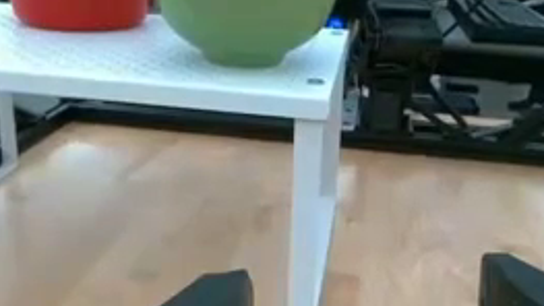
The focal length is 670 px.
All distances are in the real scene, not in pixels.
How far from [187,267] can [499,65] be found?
29.42 inches

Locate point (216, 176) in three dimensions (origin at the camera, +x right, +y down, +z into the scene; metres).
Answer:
(-0.054, 0.023, 0.658)

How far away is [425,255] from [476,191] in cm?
16.2

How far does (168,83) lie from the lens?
1.186 feet

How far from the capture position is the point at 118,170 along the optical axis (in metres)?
0.658

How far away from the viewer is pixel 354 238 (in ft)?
1.781

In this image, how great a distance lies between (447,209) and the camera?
606mm

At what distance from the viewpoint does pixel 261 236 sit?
0.540 m

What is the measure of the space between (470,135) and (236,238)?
0.341 meters

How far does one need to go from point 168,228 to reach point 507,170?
37.7cm

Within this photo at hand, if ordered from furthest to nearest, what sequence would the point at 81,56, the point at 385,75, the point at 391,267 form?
the point at 385,75
the point at 391,267
the point at 81,56

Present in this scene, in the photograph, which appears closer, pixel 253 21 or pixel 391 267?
pixel 253 21

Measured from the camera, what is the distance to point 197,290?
0.303 ft

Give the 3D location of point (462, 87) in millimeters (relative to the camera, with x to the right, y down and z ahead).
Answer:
(316, -108, 1100)

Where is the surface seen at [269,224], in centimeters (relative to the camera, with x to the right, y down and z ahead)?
(-0.1, 6.0, 56.1)

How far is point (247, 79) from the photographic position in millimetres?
379

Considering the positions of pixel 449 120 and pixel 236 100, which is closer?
pixel 236 100

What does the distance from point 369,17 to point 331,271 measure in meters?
0.325

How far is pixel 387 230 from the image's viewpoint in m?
0.558

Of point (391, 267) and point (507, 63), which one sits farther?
point (507, 63)

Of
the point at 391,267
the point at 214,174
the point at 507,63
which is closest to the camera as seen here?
the point at 391,267

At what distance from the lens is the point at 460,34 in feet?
3.607

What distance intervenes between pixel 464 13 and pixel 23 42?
0.925 metres
